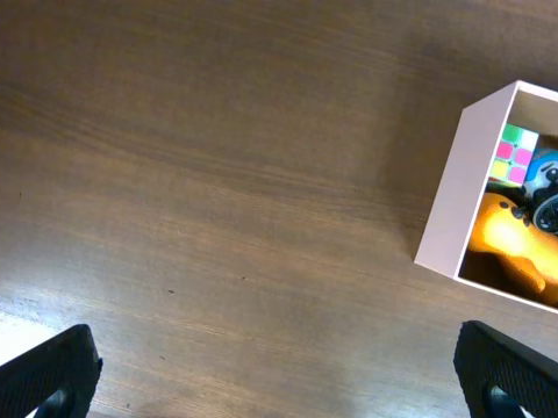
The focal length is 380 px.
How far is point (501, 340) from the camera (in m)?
0.08
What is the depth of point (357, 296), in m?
0.43
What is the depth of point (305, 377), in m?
0.43
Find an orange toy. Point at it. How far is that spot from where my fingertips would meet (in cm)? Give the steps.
Where the fingertips would meet: pixel (278, 343), depth ≈ 9.5 cm
Orange toy: pixel (542, 262), depth ≈ 36.6 cm
Ahead = object depth − fingertip depth = 36.6 − 9.5 = 27.1 cm
Right of the fingertips ≈ 25.5 cm
Down from the fingertips ≈ 1.8 cm
Total distance = √(ahead² + right² + down²) = √(27.1² + 25.5² + 1.8²) = 37.3 cm
